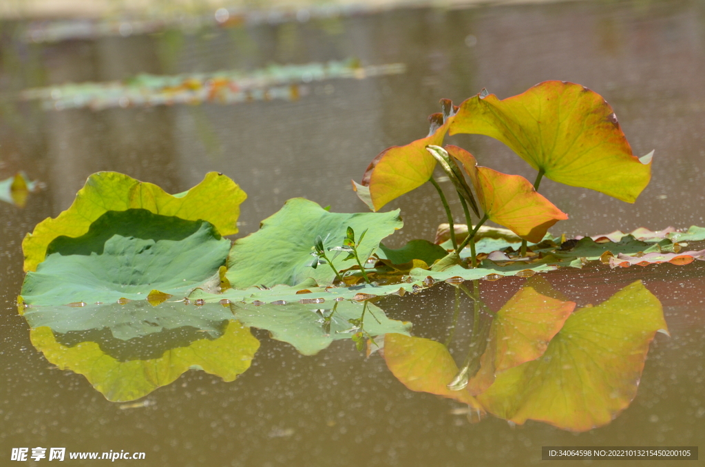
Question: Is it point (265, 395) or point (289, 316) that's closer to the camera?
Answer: point (265, 395)

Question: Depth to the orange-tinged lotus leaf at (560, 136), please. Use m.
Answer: 1.74 meters

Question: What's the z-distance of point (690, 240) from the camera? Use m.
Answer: 1.78 meters

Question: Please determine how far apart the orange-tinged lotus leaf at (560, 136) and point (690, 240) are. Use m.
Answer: 0.24 meters

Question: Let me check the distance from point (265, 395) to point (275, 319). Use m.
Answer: 0.23 meters

